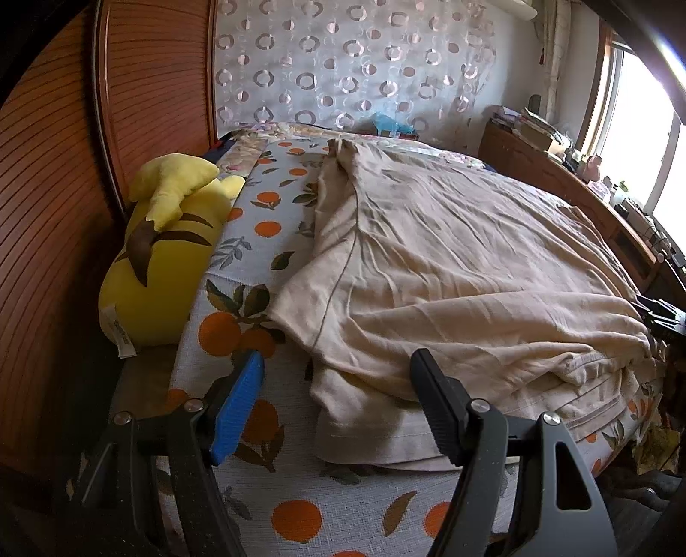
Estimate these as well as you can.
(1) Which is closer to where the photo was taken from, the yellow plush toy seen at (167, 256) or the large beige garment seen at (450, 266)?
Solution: The large beige garment.
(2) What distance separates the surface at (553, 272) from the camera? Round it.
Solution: About 8in.
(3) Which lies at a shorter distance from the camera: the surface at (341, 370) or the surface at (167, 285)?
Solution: The surface at (341, 370).
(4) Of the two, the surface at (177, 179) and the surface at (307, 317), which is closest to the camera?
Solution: The surface at (307, 317).
